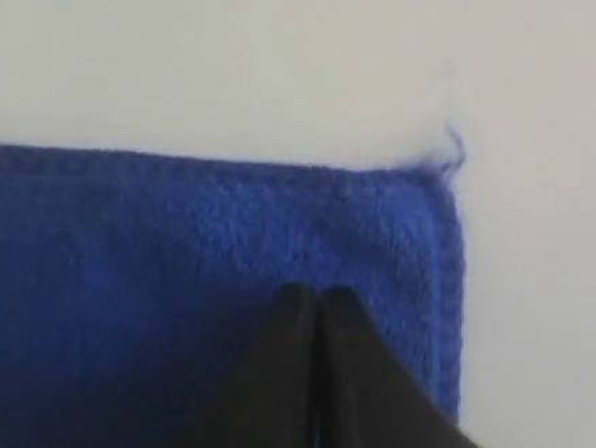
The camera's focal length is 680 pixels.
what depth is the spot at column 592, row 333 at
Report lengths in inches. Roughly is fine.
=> Approximately 5in.
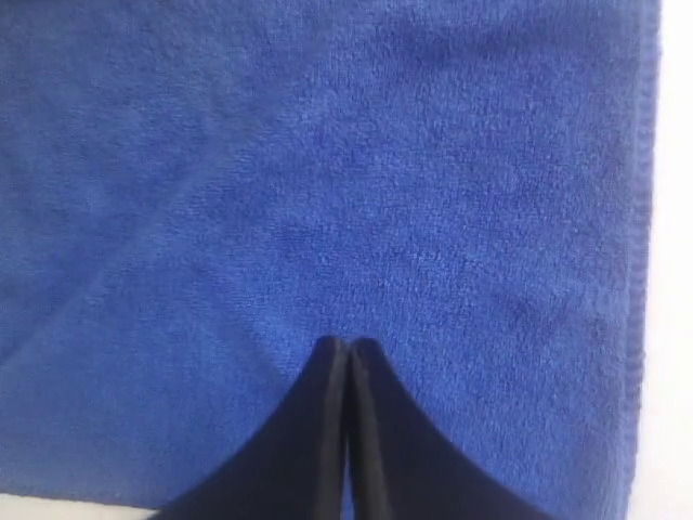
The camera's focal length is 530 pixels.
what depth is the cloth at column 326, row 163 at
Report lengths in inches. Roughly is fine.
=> Approximately 8in.
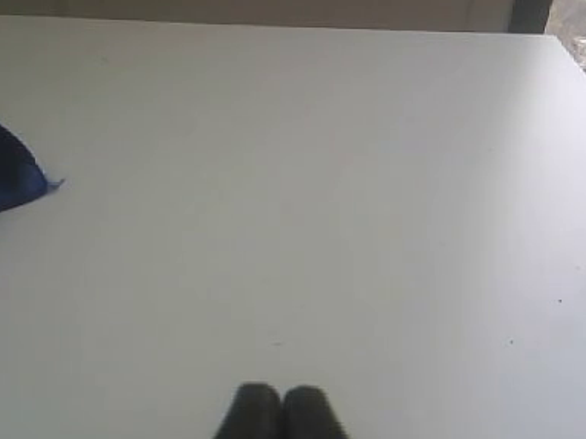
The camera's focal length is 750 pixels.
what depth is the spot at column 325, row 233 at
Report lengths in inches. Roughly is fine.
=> Approximately 17in.
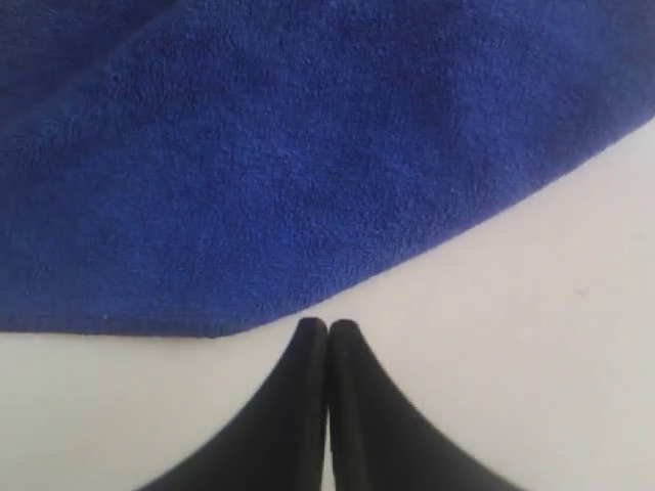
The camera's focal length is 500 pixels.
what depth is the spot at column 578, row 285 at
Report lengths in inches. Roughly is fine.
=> Approximately 7in.
